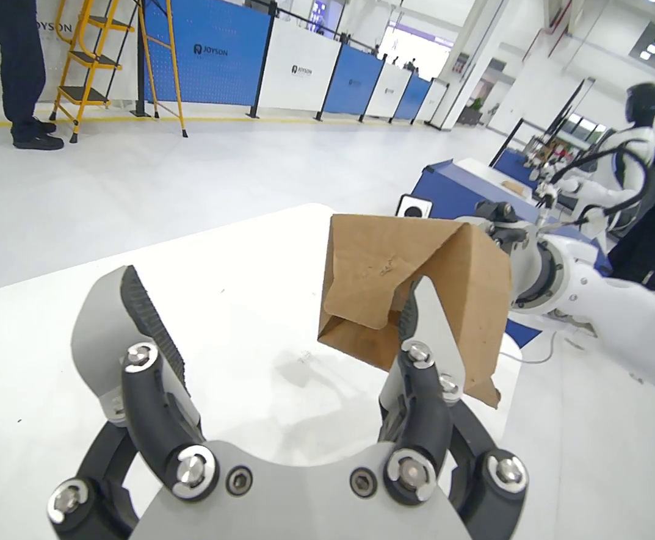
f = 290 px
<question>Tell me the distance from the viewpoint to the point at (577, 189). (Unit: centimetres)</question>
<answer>177.4 cm</answer>
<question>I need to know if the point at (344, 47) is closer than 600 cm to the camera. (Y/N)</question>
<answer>Y</answer>
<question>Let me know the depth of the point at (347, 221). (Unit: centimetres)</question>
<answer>17.7 cm</answer>
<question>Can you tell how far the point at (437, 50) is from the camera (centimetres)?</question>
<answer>582.9 cm</answer>
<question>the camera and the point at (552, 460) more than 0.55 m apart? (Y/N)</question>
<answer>Y</answer>
